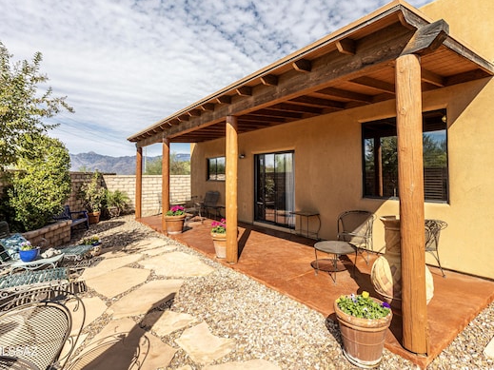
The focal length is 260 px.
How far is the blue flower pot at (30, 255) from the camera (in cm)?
422.7
